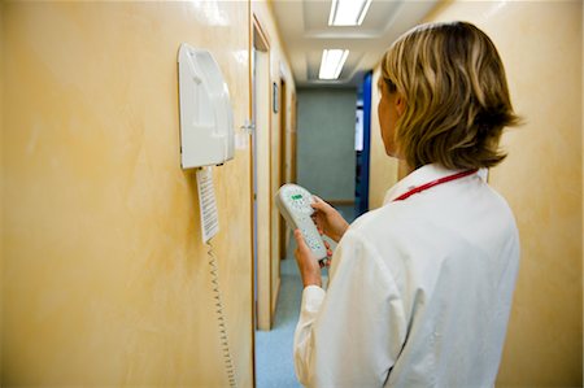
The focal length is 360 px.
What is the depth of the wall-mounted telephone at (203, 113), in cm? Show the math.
Opposite edges: (204, 49), (208, 166)
Real size across the view ~ 26.3 cm
Apparent size = sqrt((208 - 204)**2 + (166 - 49)**2) = 117 px
Depth = focal length * real size / apparent size = 360 * 26.3 / 117 = 80.9 cm
